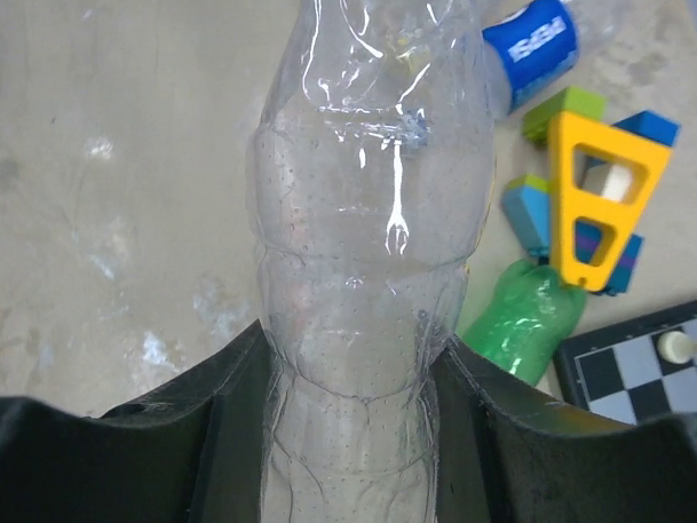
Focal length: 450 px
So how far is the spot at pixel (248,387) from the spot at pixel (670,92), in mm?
Around 511 millimetres.
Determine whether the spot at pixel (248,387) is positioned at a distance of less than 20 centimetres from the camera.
yes
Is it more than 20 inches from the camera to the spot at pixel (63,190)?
no
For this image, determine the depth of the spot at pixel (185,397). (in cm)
About 8.1 centimetres from the camera.
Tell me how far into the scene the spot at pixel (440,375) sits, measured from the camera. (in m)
About 0.102 metres.
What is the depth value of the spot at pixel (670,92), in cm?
The depth is 43.3 centimetres.
